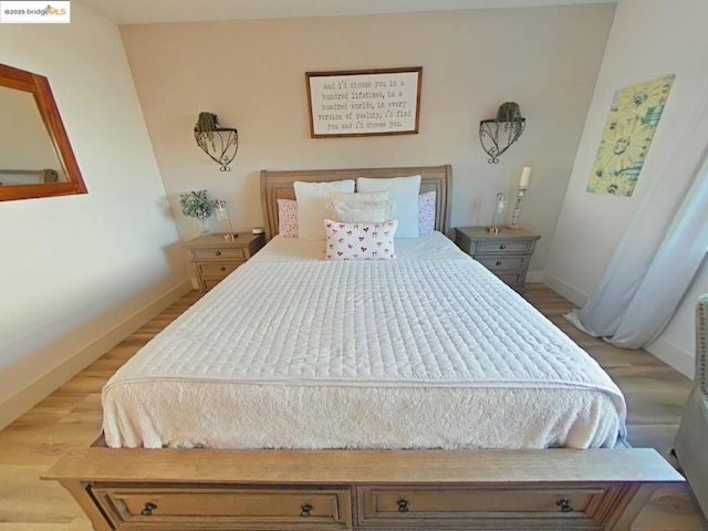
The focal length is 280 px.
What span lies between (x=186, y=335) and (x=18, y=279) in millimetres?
1410

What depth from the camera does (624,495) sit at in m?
0.83

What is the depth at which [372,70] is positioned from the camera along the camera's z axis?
2314mm

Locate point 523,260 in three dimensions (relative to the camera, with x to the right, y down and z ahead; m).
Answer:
(1.50, -0.04, 2.46)

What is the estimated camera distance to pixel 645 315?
1791mm

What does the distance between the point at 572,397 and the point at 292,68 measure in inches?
110

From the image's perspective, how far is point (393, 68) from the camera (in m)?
2.31

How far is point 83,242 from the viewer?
1979 mm

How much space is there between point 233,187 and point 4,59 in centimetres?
144

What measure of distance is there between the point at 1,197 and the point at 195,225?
53.5 inches

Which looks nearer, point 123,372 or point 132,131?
point 123,372

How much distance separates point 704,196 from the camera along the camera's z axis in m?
1.49

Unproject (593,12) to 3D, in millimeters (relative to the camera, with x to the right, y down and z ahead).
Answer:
(1843, -1945, 2146)

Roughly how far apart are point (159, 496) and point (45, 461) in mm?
963

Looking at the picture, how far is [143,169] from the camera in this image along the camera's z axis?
2504mm

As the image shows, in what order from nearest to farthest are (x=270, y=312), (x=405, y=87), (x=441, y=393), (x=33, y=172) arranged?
1. (x=441, y=393)
2. (x=270, y=312)
3. (x=33, y=172)
4. (x=405, y=87)

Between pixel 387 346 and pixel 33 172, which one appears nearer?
pixel 387 346

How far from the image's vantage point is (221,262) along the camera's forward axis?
252 cm

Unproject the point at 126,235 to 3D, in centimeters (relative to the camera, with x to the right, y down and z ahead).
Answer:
(-190, -25, 234)

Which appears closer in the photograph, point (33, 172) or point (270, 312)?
point (270, 312)

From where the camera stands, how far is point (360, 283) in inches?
60.2

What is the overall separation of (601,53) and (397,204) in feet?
6.59

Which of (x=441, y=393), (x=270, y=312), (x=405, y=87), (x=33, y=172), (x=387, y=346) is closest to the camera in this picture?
(x=441, y=393)
